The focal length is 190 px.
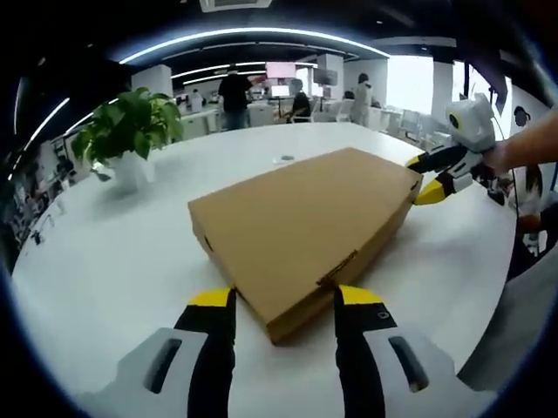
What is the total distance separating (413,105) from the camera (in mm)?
3524

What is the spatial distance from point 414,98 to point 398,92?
22.48 inches

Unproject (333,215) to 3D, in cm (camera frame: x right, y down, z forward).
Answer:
(3.9, 0.6, 14.8)

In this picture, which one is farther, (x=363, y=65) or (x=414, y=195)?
(x=363, y=65)

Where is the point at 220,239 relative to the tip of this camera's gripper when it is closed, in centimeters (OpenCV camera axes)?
(-4.5, -2.7, 0.1)

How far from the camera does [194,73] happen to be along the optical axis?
446.2cm

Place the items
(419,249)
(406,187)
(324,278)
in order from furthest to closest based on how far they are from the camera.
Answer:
(419,249)
(406,187)
(324,278)

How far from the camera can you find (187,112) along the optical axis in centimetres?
427.5

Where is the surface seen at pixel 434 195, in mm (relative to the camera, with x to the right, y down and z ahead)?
(192, -16, 181)

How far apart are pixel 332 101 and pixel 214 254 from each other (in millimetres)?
3745

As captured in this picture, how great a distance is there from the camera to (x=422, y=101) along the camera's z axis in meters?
3.239

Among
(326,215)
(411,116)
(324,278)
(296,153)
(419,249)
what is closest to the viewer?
(324,278)

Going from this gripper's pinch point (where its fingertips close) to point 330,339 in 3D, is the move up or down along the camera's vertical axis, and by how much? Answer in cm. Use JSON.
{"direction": "down", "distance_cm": 8.0}

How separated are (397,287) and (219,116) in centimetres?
316.6

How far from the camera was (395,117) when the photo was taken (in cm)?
376.4

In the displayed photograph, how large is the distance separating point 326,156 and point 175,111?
19.05 inches

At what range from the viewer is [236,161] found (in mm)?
529

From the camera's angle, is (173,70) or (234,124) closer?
(234,124)

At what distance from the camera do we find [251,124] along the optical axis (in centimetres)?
282.3

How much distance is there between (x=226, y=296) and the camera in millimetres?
95

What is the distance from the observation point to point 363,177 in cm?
21.8

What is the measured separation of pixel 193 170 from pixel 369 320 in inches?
22.18

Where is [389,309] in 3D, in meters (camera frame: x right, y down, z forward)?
(0.117, 0.116, 0.161)

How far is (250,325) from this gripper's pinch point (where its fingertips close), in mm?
87

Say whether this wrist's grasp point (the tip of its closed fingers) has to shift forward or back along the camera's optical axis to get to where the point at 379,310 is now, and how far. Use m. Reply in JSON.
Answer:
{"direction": "back", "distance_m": 0.048}

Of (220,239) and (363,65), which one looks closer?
(220,239)

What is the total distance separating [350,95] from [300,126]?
2.500m
